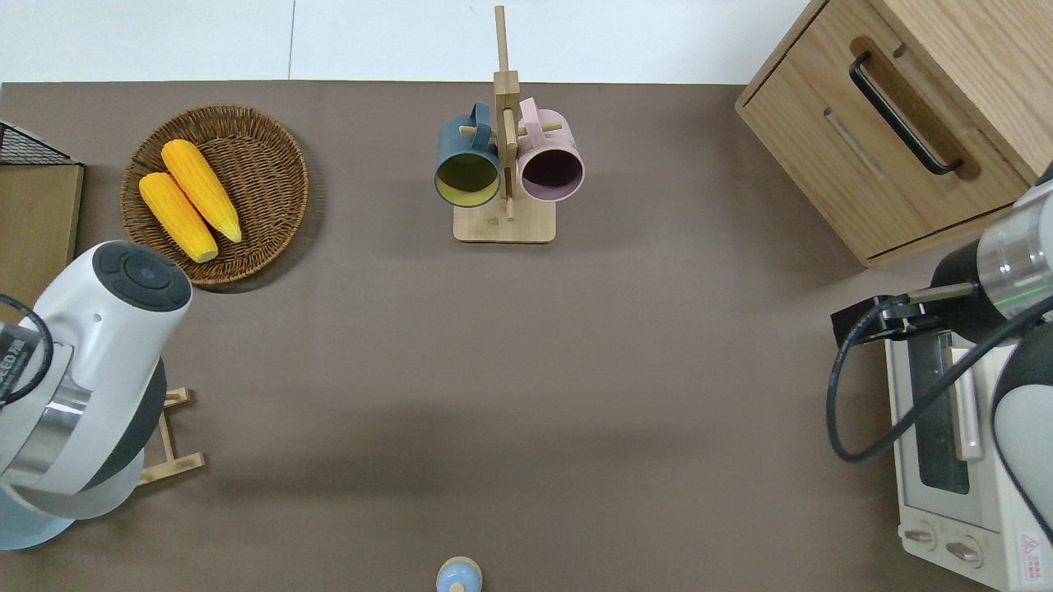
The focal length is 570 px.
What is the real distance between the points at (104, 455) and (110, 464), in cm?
1.1
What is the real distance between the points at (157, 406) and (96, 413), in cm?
4.8
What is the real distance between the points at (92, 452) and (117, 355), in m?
0.07
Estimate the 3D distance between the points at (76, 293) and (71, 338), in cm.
3.5
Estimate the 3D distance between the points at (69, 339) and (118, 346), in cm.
4.4
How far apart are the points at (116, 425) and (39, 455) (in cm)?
4.2
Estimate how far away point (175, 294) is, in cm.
43.2
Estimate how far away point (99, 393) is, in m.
0.38
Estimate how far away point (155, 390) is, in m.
0.43
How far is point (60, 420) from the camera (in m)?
0.37
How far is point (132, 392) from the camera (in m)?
0.40
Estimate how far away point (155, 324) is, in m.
0.41
